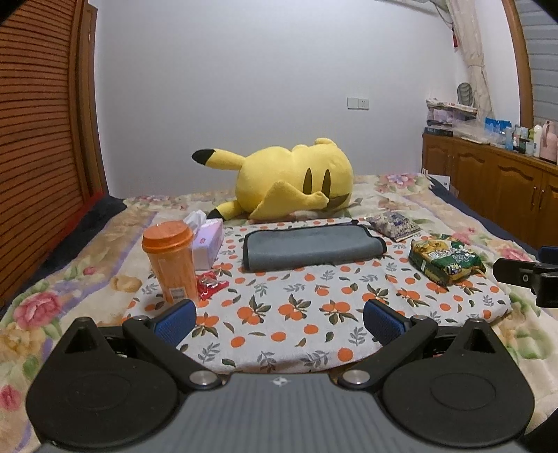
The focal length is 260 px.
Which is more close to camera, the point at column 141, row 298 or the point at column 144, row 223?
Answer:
the point at column 141, row 298
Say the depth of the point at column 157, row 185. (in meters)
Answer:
1.792 m
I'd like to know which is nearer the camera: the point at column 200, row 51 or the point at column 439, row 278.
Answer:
the point at column 439, row 278
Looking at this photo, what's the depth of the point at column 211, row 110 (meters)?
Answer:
1.613 m
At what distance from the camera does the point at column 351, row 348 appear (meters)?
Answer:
0.318 m
